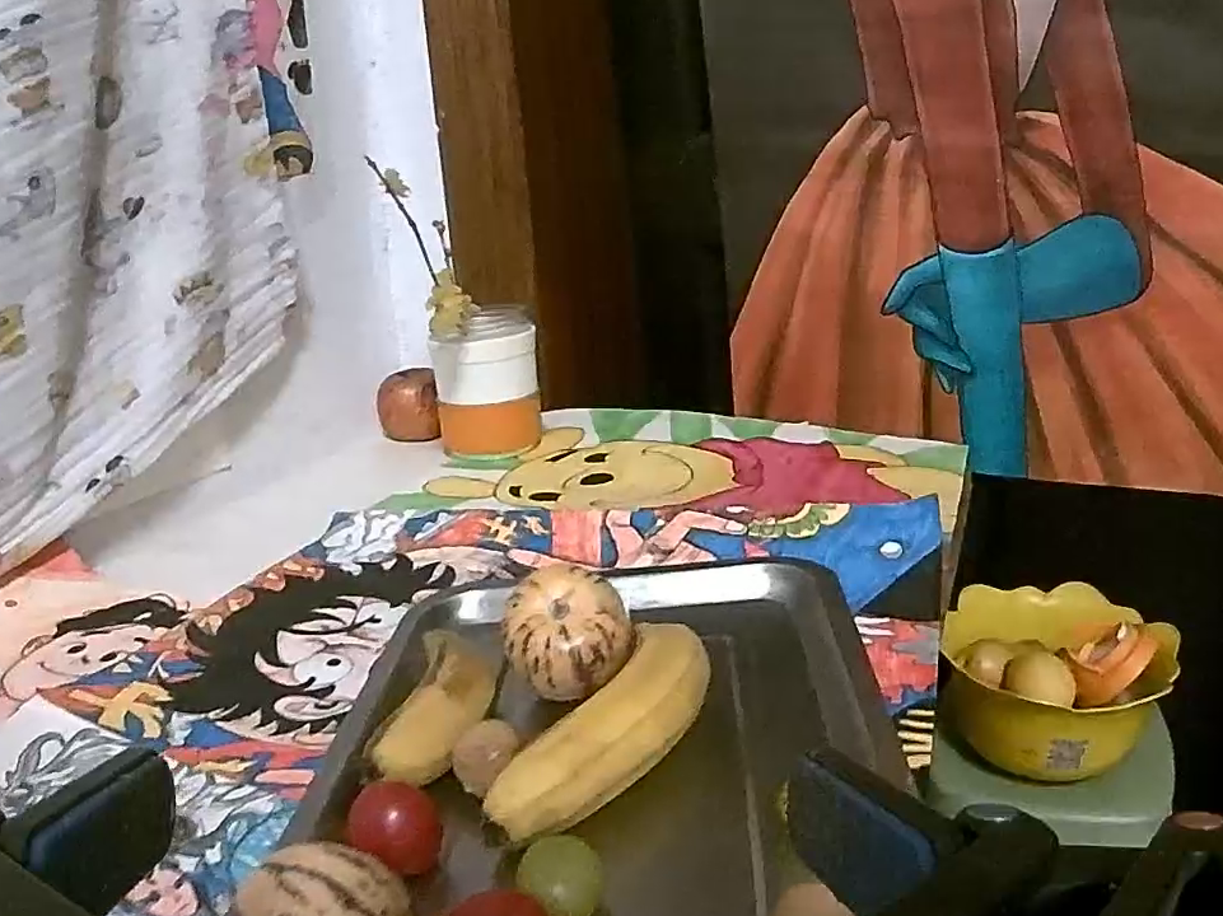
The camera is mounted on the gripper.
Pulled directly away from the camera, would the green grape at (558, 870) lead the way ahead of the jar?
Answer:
no
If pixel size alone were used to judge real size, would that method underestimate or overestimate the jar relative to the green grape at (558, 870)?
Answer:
underestimate
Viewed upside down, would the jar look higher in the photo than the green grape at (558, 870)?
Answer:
no
